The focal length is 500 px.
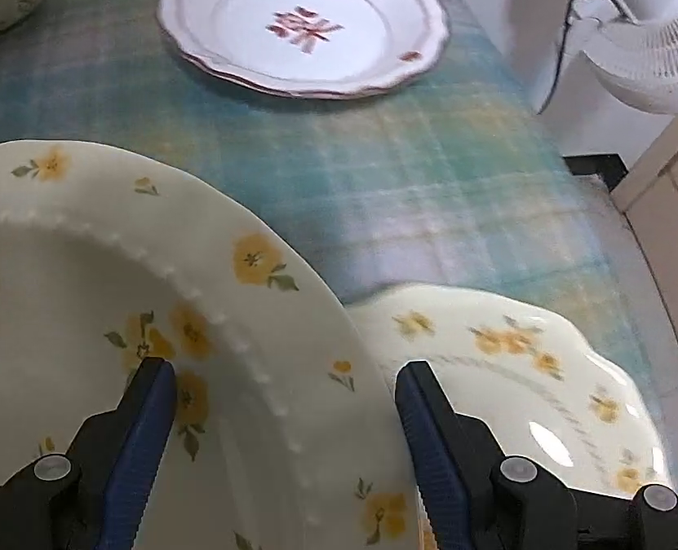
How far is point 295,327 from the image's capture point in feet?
0.366

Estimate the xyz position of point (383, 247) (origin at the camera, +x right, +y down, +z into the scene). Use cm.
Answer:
(2.1, -1.3, 24.0)

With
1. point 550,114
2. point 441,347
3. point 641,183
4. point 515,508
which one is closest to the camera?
point 515,508

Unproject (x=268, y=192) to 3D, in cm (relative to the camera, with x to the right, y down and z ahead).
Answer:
(-3.5, -4.0, 24.3)

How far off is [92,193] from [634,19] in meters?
0.632

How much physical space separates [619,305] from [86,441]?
0.857 ft

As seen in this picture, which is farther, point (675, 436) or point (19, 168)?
point (675, 436)

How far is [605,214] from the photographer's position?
1.227 meters

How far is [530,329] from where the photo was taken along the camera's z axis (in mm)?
189

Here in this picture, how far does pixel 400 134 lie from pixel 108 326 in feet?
0.656

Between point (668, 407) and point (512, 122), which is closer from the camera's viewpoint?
point (512, 122)

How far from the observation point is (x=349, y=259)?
0.234 m

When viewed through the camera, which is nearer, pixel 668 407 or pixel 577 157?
pixel 668 407

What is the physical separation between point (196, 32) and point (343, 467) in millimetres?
255

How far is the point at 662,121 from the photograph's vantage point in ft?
3.338

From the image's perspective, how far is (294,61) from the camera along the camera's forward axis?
27.8 centimetres

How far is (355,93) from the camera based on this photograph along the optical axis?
0.239 m

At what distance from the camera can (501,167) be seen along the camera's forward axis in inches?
10.78

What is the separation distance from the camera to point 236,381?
11.0 cm

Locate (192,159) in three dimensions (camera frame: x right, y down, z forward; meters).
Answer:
(-0.074, -0.059, 0.245)

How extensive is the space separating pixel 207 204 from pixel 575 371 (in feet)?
0.522

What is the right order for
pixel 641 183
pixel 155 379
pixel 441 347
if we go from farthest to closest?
pixel 641 183, pixel 441 347, pixel 155 379

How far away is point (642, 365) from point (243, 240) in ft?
0.751
